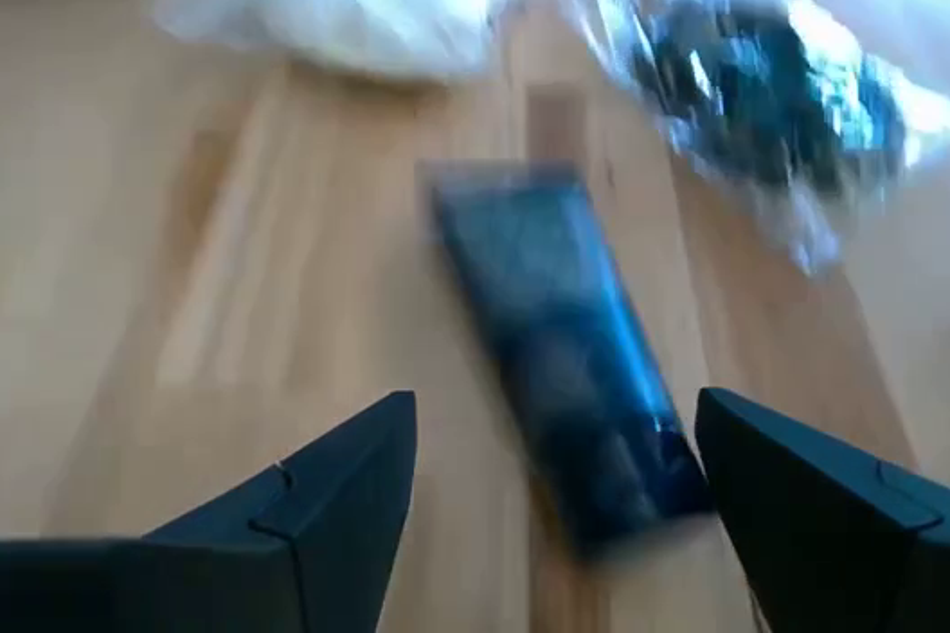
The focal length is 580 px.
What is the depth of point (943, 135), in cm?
19.0
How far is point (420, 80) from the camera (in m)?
0.185
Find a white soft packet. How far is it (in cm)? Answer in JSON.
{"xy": [330, 22], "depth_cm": 17.8}
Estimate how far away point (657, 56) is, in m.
0.197
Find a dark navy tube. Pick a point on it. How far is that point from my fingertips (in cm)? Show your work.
Where the fingertips would meet: pixel (568, 407), depth ~ 10.9 cm
Dark navy tube: pixel (567, 353), depth ~ 11.9 cm
Ahead = object depth - fingertip depth = 11.9 - 10.9 = 1.0 cm
Right of the fingertips ~ 0.1 cm
Down from the fingertips ~ -0.9 cm
Distance = sqrt(ahead**2 + right**2 + down**2) = sqrt(1.0**2 + 0.1**2 + (-0.9)**2) = 1.3 cm
